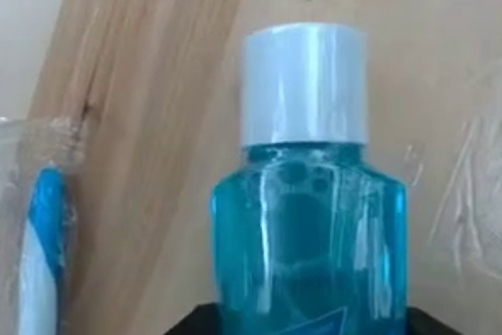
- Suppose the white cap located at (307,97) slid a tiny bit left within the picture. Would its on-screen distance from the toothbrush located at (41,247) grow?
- no
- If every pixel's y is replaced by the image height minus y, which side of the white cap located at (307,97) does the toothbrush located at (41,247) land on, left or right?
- left
